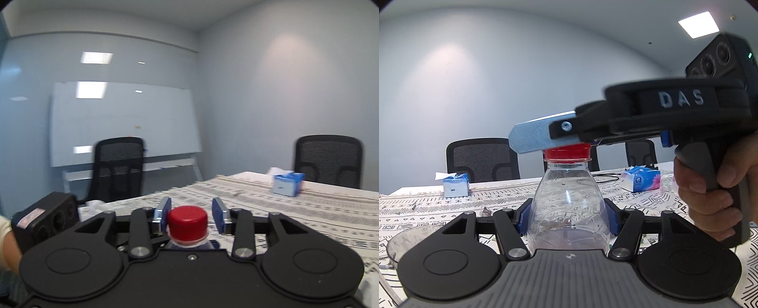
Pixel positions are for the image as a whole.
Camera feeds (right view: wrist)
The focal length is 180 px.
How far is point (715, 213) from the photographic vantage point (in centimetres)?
9.9

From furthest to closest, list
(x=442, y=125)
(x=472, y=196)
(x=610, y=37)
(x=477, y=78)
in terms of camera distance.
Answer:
(x=610, y=37), (x=477, y=78), (x=442, y=125), (x=472, y=196)

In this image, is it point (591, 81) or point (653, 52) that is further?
point (653, 52)

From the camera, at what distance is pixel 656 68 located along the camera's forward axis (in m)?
2.735

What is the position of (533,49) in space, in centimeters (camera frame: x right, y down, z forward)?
(-42.4, -129.2, 164.9)

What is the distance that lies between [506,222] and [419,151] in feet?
5.675

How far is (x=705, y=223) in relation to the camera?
106 millimetres

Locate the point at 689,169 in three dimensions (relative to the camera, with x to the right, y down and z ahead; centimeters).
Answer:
(8.9, 0.5, 11.1)

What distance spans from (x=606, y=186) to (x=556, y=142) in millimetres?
631

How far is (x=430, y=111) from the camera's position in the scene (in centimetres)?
119.2

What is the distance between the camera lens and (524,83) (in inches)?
64.41

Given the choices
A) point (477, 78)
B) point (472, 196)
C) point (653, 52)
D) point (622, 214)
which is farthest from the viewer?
point (653, 52)

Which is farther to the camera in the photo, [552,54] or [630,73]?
[630,73]

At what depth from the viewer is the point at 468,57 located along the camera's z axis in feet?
4.359

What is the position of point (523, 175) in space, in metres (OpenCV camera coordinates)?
(-0.467, 0.122, 1.713)

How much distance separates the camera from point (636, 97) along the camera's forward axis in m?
0.067

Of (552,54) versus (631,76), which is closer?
(552,54)

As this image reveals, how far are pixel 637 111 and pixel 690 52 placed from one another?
144.49 inches

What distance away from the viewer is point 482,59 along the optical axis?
1.404m

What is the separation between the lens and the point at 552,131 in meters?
0.100

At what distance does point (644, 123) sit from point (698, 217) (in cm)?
10.7

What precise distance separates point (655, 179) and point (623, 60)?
7.904ft

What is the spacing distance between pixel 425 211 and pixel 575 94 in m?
1.871
